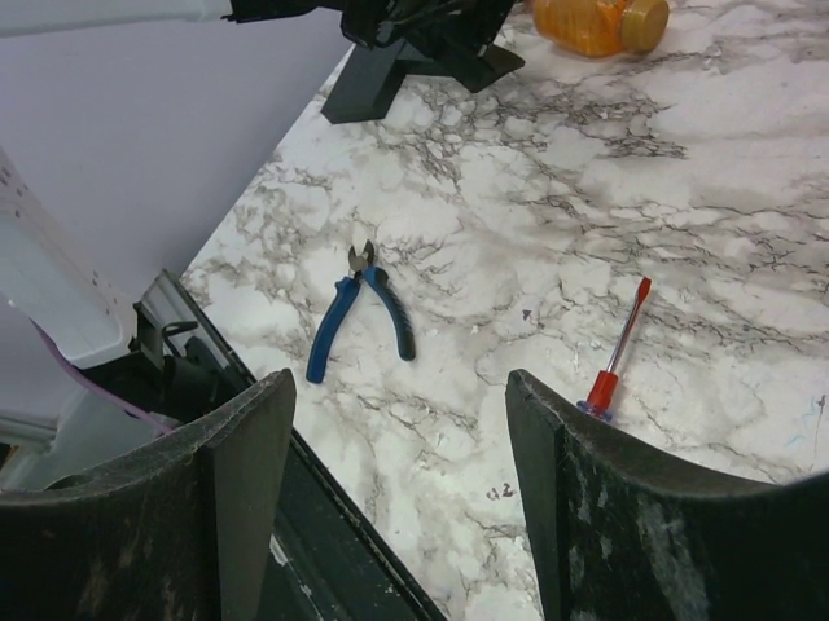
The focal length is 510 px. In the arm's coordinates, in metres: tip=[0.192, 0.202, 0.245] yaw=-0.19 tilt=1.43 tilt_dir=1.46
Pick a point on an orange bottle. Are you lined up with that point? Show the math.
Orange bottle: at (597, 29)
Spot straight below the gripper: (602, 504)
Offset right in the image ≈ 0.084 m
Offset up in the image ≈ 0.384 m
Image right, in the arm's axes = (cos(yaw), sin(yaw)) = (cos(-0.19), sin(-0.19)) = (0.982, -0.189)
Image up, in the arm's axes = (-sin(yaw), cos(yaw)) = (0.189, 0.982)
Move = offset right × image right + offset up × image up = 0.084 × (0.982, -0.189) + 0.384 × (0.189, 0.982) = (0.155, 0.361) m
New position = tip + move = (0.192, 0.202) + (0.155, 0.361) = (0.347, 0.563) m
Length of the move = √(0.155² + 0.361²) = 0.393 m
Lined up (within 0.02 m)? 0.393 ≥ 0.02, so no
